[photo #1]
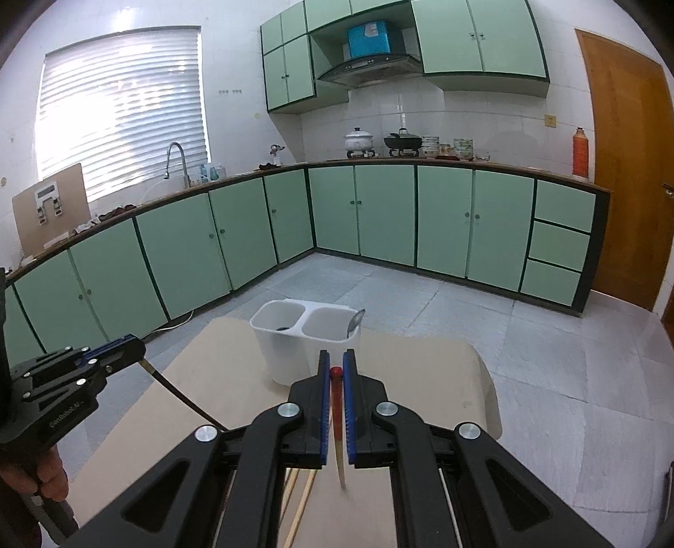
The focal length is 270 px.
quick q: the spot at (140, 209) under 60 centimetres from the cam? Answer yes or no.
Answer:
No.
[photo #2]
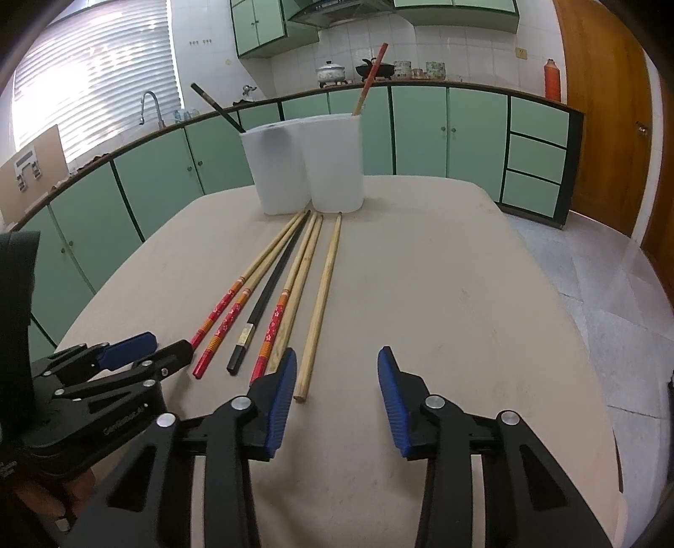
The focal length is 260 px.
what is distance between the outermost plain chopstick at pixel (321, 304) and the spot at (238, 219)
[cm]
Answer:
Approx. 23.5 centimetres.
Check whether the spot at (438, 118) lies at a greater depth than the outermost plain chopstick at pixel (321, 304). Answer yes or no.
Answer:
Yes.
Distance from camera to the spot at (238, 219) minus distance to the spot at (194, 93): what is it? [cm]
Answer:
Approx. -109.6 centimetres.
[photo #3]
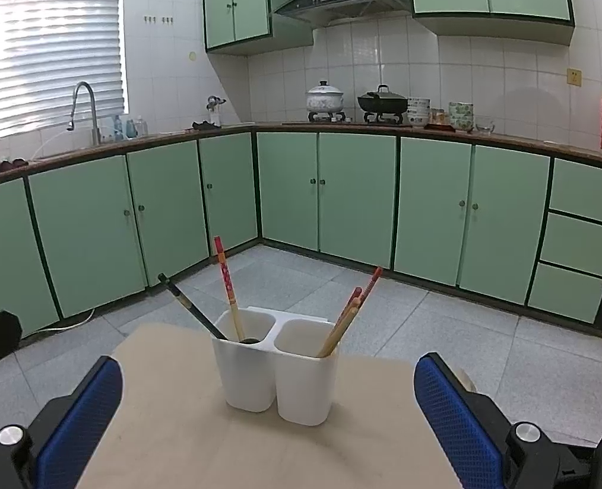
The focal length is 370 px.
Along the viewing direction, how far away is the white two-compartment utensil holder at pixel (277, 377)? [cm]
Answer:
Approx. 40.5 centimetres.
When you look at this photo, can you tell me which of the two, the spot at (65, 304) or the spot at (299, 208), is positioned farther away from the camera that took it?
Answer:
The spot at (299, 208).
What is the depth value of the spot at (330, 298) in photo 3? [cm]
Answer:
Approx. 173.9 centimetres.
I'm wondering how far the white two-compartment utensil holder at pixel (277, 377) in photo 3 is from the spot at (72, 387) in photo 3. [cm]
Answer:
Approx. 111.7 centimetres.
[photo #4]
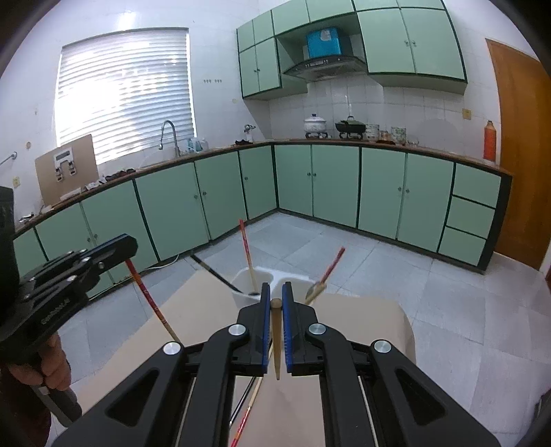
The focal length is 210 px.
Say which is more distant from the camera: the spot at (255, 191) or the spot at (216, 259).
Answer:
The spot at (255, 191).
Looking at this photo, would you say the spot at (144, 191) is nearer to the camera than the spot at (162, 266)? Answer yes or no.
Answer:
Yes.
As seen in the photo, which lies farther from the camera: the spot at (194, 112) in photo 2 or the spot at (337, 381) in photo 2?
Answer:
The spot at (194, 112) in photo 2.
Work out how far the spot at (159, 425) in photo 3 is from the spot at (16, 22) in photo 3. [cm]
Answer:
Approx. 216.5 centimetres.
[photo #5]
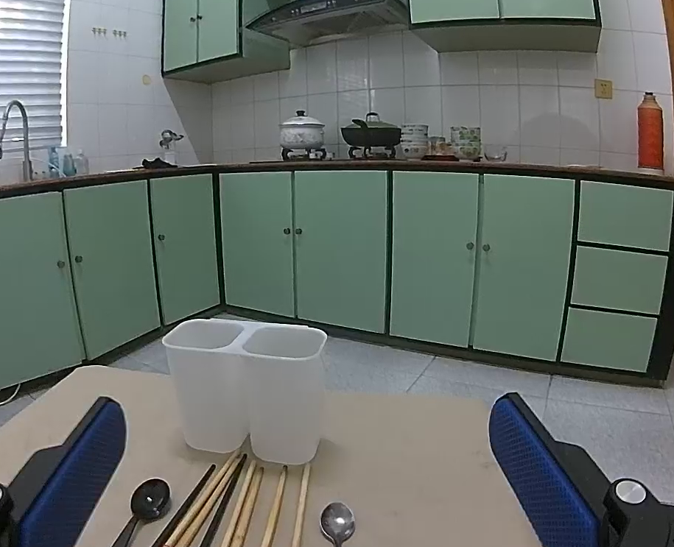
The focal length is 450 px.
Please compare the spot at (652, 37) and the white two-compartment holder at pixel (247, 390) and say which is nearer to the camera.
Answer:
The white two-compartment holder at pixel (247, 390).
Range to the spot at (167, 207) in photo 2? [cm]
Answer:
Approx. 124.8 centimetres.
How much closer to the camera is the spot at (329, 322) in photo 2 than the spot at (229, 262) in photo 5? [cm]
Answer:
211.0 centimetres.
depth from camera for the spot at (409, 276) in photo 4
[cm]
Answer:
Approx. 118.3 centimetres.
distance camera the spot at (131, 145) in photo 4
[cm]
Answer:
Approx. 148.3 centimetres.
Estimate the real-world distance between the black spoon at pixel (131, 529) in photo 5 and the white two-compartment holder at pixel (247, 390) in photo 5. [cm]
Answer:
Approx. 16.6 centimetres.
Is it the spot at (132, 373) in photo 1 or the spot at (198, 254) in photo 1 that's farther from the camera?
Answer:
The spot at (198, 254) in photo 1.
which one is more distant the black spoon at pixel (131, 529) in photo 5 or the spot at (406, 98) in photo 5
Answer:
The spot at (406, 98) in photo 5.
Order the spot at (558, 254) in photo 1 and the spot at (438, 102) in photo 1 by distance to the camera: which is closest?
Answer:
The spot at (558, 254) in photo 1.
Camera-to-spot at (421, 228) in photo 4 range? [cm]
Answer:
Approx. 130.2 centimetres.
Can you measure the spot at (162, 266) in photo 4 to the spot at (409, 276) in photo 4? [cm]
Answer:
Approx. 185.6 centimetres.
